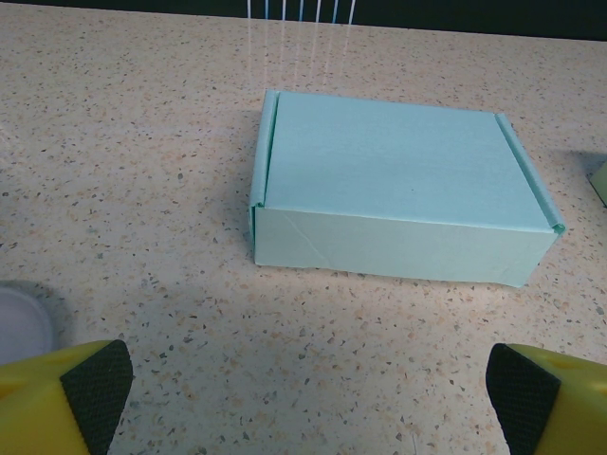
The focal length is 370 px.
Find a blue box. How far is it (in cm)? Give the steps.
Position in the image: (398, 190)
Opposite edges: (252, 176), (553, 203)
Size in the image = sqrt((553 - 252)^2 + (203 - 176)^2) = 302 px
Real size: about 15.3 cm
Depth = focal length * real size / size in the image = 370 * 15.3 / 302 = 18.7 cm
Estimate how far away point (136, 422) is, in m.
0.147
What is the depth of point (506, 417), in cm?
8.6
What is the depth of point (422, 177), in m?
0.191
